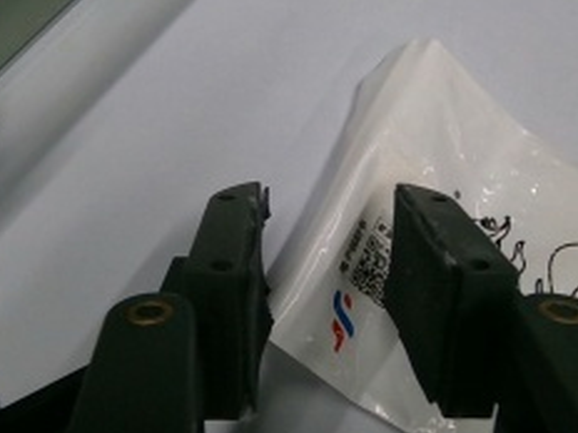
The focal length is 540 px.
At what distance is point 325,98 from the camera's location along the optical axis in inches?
5.05

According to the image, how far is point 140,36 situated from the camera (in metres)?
0.13

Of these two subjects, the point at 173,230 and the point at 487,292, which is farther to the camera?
the point at 173,230

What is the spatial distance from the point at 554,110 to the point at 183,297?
113 mm

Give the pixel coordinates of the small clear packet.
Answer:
(559, 205)

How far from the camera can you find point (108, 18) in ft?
0.42

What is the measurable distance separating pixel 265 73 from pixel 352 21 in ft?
0.09

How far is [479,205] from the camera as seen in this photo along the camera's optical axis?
12.0 cm

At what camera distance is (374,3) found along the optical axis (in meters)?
0.14

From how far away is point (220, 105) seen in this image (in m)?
0.12

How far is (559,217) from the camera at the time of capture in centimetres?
12.4

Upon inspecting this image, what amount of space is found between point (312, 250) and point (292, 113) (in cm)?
3.6

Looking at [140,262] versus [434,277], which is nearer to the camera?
[434,277]

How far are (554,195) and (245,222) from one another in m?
0.08

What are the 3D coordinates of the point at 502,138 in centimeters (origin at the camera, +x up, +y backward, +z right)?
(1.9, -13.0, 5.1)

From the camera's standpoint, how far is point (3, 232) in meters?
0.11

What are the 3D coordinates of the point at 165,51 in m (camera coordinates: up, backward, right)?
(0.038, -0.126, -0.028)

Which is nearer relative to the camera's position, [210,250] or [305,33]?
[210,250]
